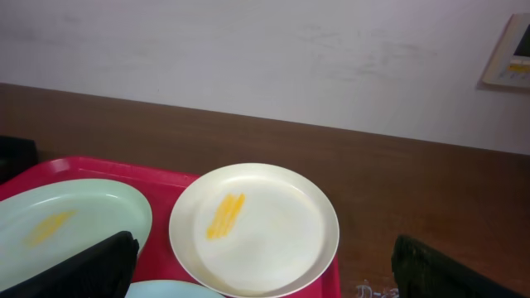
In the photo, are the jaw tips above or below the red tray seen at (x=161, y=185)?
below
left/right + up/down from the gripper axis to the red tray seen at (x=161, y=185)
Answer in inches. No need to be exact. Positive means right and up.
-6, -5
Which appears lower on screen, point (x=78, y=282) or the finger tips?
point (x=78, y=282)
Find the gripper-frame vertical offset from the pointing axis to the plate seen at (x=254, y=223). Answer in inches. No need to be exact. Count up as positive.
-6
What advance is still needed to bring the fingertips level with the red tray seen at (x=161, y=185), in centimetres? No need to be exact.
25
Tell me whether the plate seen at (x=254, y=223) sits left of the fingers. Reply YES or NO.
YES
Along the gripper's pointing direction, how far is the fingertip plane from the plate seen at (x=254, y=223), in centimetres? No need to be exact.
18
